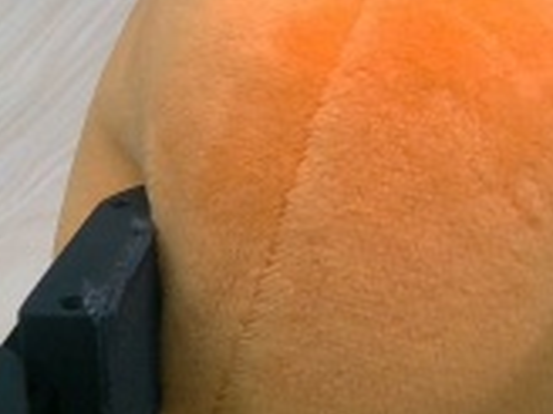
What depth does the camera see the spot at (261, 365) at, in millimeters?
78 mm.

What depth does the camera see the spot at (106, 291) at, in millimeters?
72 mm.

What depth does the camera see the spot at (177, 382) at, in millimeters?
83 mm.

